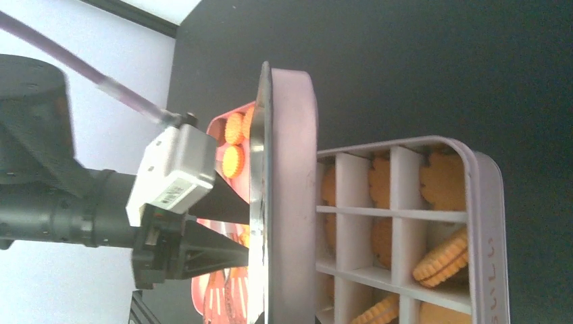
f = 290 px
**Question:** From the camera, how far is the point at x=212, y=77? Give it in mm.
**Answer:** 555 mm.

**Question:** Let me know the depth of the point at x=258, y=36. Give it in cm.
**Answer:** 44.4 cm.

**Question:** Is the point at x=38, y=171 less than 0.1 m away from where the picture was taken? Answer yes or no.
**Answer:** No.

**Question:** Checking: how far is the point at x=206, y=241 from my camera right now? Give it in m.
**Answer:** 0.220 m.

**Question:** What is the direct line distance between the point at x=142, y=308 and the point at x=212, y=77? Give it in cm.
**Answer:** 55.7 cm.

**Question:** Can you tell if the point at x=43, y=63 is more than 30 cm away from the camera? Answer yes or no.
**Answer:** No.

